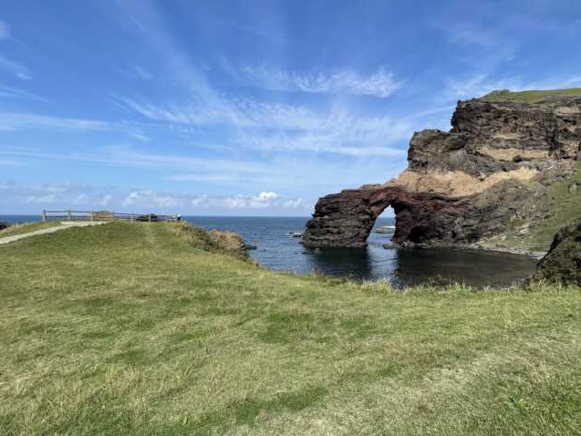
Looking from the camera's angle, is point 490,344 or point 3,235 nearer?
point 490,344

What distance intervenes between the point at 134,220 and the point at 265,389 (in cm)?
3709

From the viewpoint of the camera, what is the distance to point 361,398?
5929 mm

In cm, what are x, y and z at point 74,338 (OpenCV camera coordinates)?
(-590, 333, 1033)

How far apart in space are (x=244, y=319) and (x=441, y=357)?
6.39 m

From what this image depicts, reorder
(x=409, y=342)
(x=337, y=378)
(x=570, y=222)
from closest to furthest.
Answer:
(x=337, y=378) < (x=409, y=342) < (x=570, y=222)

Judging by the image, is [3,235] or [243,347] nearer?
[243,347]

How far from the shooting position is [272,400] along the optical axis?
625 cm

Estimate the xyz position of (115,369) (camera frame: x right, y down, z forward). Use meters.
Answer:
(-3.79, 3.33, 8.13)

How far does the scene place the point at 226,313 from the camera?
12.4 m

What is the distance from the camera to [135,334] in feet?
34.6

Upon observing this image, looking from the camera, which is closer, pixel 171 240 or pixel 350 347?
pixel 350 347

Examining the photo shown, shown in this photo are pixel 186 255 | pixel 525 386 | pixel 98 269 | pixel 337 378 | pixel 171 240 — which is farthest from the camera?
pixel 171 240

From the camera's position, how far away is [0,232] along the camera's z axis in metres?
35.9

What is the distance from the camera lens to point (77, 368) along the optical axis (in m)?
8.32

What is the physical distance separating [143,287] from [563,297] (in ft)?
51.6

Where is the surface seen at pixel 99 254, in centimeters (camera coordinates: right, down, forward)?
(-1273, 250, 2514)

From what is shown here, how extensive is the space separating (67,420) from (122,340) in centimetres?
388

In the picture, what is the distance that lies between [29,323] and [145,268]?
364 inches

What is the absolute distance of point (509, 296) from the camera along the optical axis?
1142 centimetres

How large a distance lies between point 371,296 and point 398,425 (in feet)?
29.0

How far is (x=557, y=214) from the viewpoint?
6575 cm

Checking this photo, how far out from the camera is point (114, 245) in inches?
1113
